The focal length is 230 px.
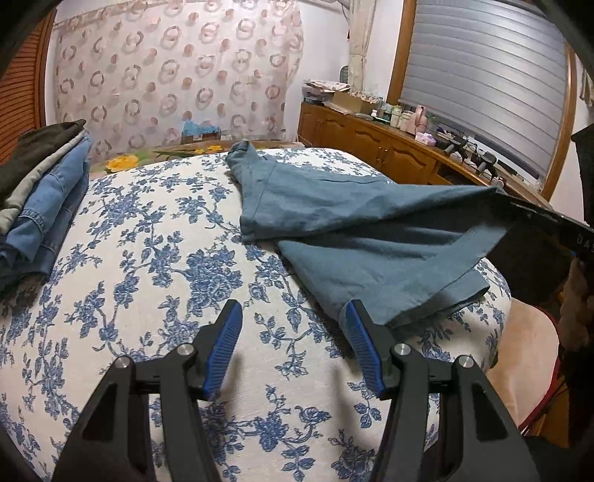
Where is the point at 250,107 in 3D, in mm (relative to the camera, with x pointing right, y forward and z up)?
(-404, 1757, 1249)

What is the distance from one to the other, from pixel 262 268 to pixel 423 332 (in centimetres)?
14.9

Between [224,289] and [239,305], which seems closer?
[239,305]

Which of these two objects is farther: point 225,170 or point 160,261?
point 225,170

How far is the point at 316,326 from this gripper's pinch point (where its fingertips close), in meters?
0.038

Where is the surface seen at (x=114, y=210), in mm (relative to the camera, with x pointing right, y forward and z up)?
(-229, 218, 45)

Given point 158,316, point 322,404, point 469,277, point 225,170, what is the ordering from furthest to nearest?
point 225,170 > point 469,277 > point 158,316 > point 322,404

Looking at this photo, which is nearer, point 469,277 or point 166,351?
point 166,351

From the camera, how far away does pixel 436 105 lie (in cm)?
125.9

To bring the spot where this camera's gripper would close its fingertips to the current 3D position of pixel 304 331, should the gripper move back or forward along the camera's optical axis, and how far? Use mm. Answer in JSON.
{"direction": "forward", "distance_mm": 21}

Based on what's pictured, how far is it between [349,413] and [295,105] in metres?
2.385

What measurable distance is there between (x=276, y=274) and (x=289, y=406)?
0.107m

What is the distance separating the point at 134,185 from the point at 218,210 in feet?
0.531

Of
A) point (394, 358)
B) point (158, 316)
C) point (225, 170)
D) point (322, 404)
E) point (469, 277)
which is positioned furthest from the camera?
point (225, 170)

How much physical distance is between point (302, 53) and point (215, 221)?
2.281m

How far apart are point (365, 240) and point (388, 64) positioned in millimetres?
2122

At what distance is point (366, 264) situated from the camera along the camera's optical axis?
0.583ft

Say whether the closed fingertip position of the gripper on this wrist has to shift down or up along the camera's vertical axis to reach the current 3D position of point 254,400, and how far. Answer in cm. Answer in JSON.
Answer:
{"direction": "down", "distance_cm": 5.6}

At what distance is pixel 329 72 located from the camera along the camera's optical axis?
184.1cm

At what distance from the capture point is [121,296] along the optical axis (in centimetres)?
14.1

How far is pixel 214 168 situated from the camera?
0.328 metres

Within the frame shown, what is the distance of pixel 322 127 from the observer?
1.833 meters

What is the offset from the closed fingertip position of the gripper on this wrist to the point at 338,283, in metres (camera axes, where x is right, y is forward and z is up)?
(0.032, 0.033, 0.007)

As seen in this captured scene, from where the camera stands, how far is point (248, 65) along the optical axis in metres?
1.489

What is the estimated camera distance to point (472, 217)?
13.8 cm

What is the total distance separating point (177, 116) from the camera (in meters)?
1.526
